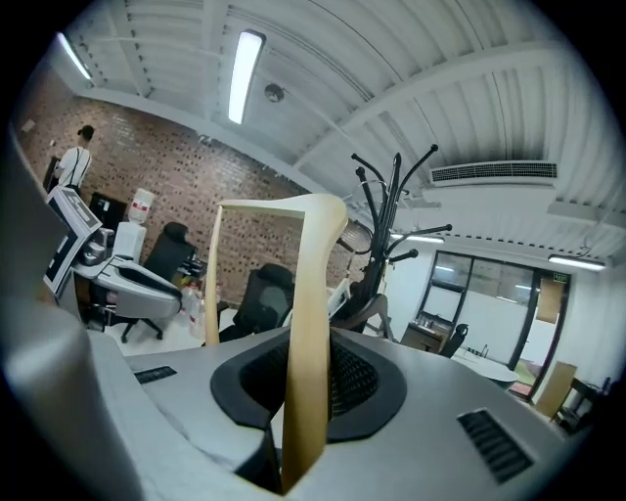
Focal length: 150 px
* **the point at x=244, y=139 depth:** 2.54 m.
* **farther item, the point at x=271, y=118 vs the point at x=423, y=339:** The point at x=423, y=339.
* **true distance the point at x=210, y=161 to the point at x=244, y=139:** 0.83 m.
